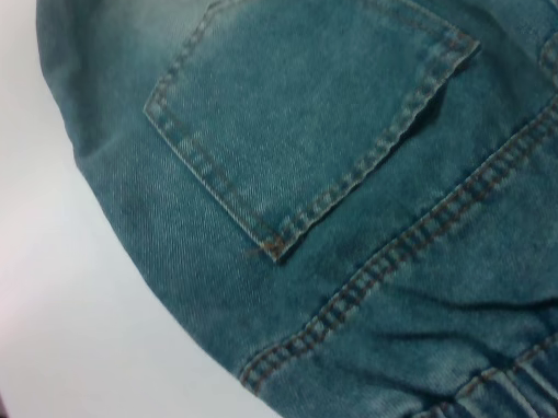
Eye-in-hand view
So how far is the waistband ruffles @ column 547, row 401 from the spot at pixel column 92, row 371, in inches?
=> The distance is about 6.8 inches.
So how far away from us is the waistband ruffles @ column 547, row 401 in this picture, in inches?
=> Estimated at 8.1 inches.
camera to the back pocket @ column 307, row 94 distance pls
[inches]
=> The camera is 11.4 inches from the back pocket @ column 307, row 94.
